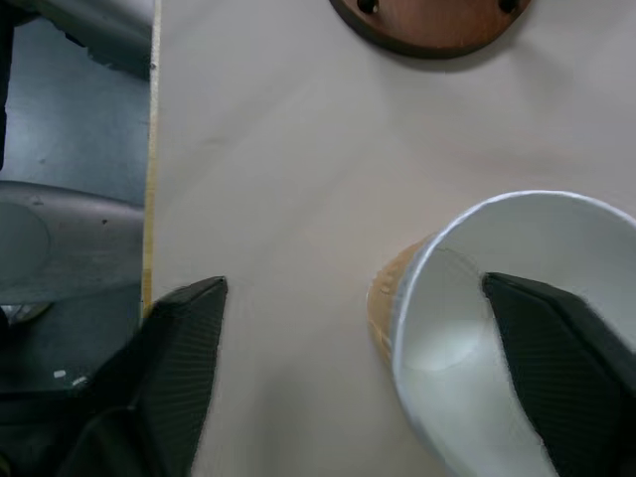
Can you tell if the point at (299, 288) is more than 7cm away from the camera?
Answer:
Yes
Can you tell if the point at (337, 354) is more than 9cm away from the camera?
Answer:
Yes
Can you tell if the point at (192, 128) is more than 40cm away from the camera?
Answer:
No
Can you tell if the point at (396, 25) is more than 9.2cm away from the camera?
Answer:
Yes
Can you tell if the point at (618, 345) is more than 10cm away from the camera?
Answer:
No
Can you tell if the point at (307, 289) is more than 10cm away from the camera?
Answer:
Yes
